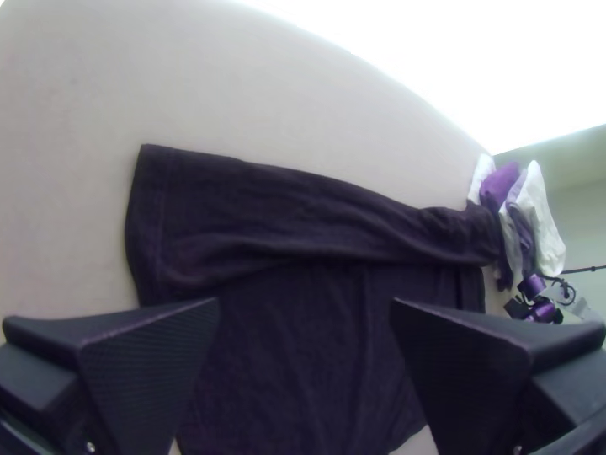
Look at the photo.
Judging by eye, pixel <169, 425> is 2.6 inches from the camera.
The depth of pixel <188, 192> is 9.4 inches.
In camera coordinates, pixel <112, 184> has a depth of 8.1 inches.
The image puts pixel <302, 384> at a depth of 10.8 inches.
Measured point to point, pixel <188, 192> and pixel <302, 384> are 8.8 inches apart.
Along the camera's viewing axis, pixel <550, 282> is 19.8 inches out.
